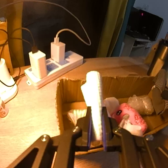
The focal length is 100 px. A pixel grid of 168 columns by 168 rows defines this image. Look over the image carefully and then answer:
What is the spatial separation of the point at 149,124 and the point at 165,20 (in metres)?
2.011

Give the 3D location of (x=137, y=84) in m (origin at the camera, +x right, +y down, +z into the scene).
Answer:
(0.131, 0.000, 0.226)

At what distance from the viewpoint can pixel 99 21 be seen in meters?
0.747

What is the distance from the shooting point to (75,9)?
1.881 feet

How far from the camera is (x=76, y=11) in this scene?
1.913ft

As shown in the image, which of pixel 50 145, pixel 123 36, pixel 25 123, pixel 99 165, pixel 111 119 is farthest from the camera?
pixel 123 36

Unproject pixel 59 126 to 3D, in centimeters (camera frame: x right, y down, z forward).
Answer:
(-3.3, 5.4, 12.1)

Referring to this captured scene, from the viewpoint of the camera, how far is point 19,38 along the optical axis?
29.1 centimetres

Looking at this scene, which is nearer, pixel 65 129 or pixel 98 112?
pixel 98 112

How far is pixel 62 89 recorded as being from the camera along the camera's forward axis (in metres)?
0.189

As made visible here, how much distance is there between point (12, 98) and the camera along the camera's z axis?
20.6 cm

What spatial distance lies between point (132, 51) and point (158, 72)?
122.4 cm

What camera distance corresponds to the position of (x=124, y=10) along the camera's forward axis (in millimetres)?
668

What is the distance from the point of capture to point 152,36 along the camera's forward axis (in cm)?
123.0

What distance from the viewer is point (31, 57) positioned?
21.1 centimetres

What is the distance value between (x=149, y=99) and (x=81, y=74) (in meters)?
0.208

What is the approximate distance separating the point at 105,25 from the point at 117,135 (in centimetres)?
83.4

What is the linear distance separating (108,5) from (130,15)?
2.560 ft

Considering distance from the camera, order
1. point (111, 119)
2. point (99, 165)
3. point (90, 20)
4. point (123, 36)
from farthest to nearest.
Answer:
1. point (123, 36)
2. point (90, 20)
3. point (99, 165)
4. point (111, 119)

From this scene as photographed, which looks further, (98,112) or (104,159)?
(104,159)

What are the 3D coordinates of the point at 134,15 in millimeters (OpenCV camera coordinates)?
(736, -1043, 1134)

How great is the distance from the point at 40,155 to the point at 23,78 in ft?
0.893
